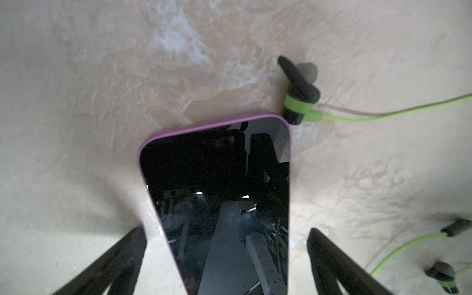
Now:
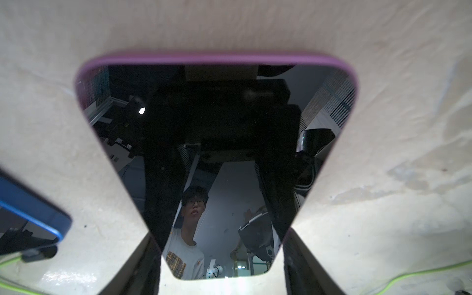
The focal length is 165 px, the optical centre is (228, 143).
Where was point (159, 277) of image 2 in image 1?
moved
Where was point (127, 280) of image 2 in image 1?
moved
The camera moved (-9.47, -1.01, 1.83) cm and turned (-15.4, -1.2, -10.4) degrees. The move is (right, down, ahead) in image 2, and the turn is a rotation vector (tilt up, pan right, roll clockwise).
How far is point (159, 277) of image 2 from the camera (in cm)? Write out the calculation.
Same point in image 1: it moved, so can't triangulate
Depth ≈ 6.3 cm
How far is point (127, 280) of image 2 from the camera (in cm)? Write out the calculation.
Same point in image 1: it moved, so can't triangulate
Depth ≈ 5.6 cm
